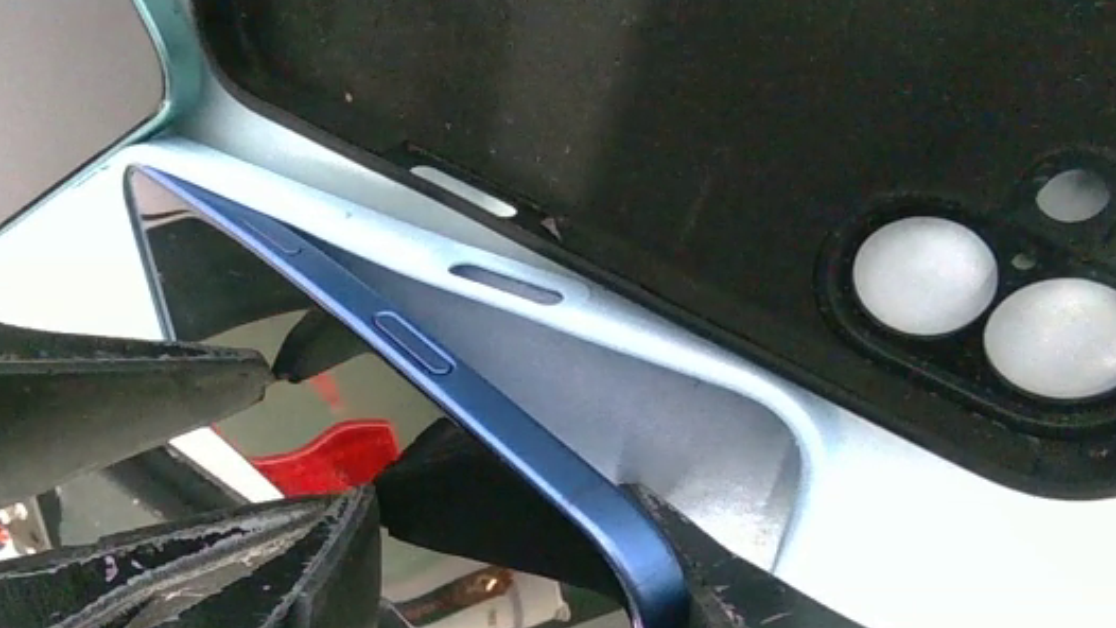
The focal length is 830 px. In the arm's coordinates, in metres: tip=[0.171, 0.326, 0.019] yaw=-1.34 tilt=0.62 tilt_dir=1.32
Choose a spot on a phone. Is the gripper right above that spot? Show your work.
Phone: at (11, 39)
Going straight down, the gripper lands at: (507, 500)
Gap right in the picture ≈ -0.117 m
Gap up in the picture ≈ 0.066 m
Picture right, in the arm's axes = (cos(yaw), sin(yaw)) = (cos(-1.34), sin(-1.34)) = (0.229, -0.973)
Picture up, in the arm's axes = (-sin(yaw), cos(yaw)) = (0.973, 0.229)
Move = gap right × picture right + gap up × picture up = -0.117 × (0.229, -0.973) + 0.066 × (0.973, 0.229) = (0.037, 0.129) m
New position = tip + move = (0.171, 0.326) + (0.037, 0.129) = (0.208, 0.455) m
Distance to move = √(0.037² + 0.129²) = 0.134 m
Lined up (within 0.02 m)? 0.134 ≥ 0.02, so no
